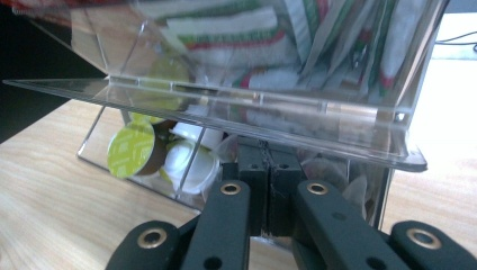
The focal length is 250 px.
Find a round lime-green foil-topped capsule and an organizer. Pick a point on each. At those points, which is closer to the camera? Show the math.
Round lime-green foil-topped capsule: at (132, 144), depth ≈ 21.0 cm
Organizer: at (185, 42), depth ≈ 14.1 cm
Comparison: 14.1 < 21.0
Closer to the camera: organizer
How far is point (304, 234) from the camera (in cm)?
7.0
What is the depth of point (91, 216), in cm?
27.8
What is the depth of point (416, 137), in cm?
27.9
